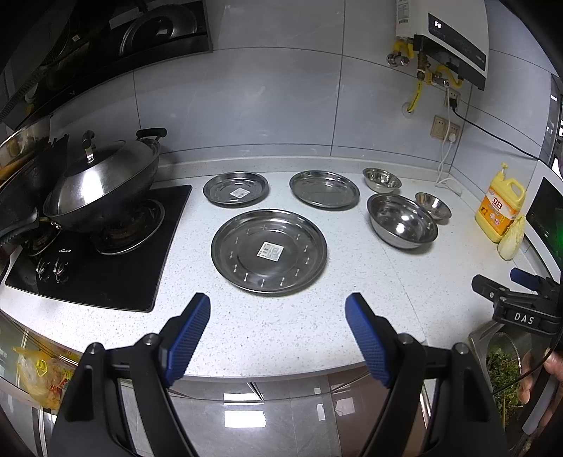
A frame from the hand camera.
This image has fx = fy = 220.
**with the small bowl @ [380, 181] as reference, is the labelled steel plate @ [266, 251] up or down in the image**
down

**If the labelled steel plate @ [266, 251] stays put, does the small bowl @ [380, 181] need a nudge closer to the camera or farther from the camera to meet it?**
closer

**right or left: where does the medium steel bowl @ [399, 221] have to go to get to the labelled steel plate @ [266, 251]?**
left

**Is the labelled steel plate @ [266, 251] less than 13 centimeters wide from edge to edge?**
no

